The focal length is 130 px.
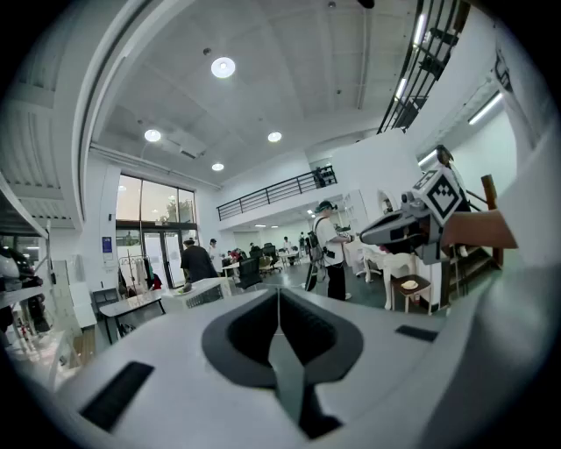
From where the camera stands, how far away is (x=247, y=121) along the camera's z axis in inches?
165.63

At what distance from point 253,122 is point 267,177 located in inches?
96.76

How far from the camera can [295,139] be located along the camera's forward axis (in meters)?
5.387

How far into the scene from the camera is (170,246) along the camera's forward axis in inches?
170.07

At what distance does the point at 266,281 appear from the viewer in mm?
3854

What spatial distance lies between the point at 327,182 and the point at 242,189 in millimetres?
4108

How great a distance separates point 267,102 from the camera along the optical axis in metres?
3.627

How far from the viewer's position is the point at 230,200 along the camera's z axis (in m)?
6.660

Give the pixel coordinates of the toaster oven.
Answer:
[203, 295]

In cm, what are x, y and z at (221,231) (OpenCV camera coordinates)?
(-317.1, 34.1, 689.1)

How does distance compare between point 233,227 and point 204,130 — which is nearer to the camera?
point 204,130

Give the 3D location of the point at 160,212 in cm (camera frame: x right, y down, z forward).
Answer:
(-466.9, -48.1, 418.8)

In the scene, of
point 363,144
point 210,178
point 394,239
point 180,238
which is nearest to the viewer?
point 394,239

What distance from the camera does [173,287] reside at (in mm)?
3968

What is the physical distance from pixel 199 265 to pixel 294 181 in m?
4.806

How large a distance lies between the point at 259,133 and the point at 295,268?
562.9 cm

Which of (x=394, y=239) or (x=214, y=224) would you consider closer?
(x=394, y=239)

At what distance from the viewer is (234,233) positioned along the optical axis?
8007mm
